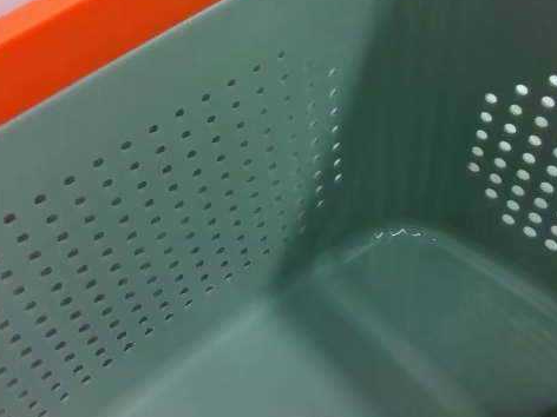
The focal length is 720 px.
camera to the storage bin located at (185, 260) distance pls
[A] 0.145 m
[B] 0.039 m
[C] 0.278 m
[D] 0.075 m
C

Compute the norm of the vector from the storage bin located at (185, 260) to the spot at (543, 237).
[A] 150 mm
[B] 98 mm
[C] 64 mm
A

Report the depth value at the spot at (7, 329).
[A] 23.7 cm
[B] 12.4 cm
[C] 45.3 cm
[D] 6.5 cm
A

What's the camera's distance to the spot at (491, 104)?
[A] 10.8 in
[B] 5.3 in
A

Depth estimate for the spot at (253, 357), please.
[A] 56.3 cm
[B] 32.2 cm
B

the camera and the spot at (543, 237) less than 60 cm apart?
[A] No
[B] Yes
B

